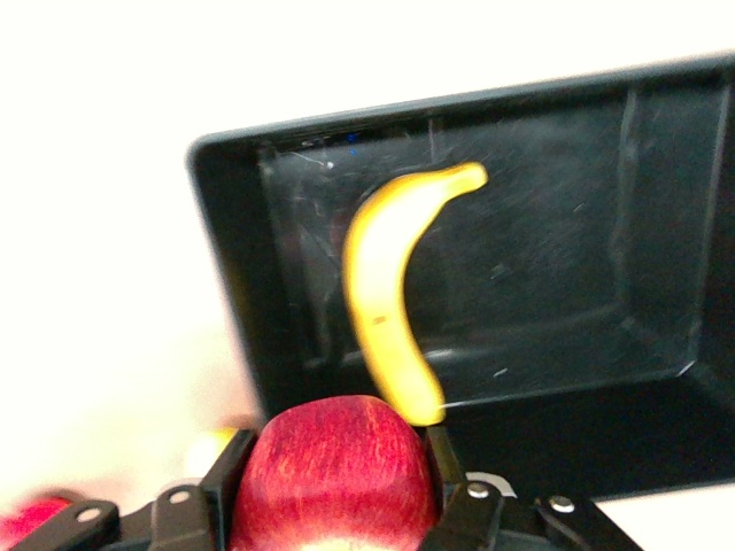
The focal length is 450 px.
### Work out whether the box near (551, 288) or the red apple near (334, 475) is the more distant one.
the box

### Depth of the banana near (385, 299) from the viewer? Roughly is fine.
about 293 mm

### Tell me the distance from the viewpoint to the spot at (118, 394). Roughly is fine.
about 345 mm

